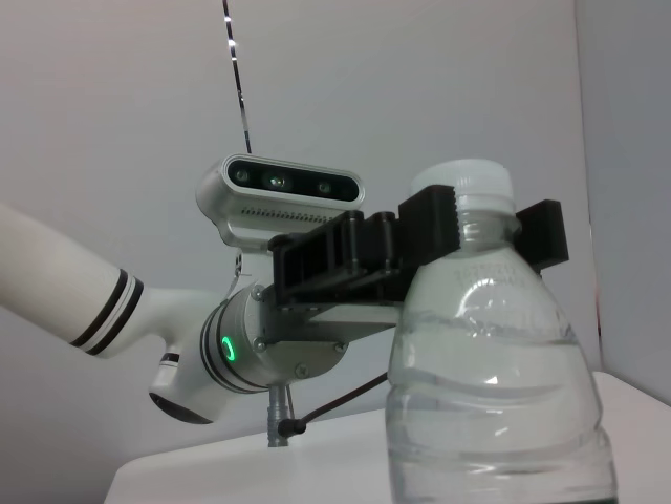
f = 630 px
Depth estimate for pixel (393, 202), please.
Roughly 75.2 cm.
Depth estimate for pixel (587, 90), please.
Roughly 74.6 cm.
Depth estimate for pixel (123, 163), please.
Roughly 69.1 cm.
Depth estimate for pixel (76, 445), please.
Roughly 72.3 cm.
